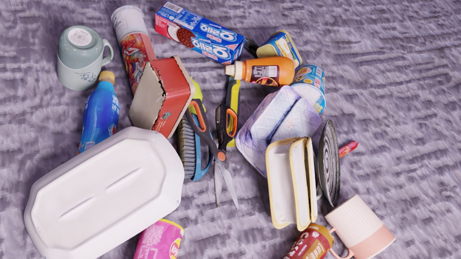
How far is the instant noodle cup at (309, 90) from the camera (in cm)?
91.4
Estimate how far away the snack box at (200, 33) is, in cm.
88.8
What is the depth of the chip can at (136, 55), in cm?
82.3
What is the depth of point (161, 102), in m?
0.676
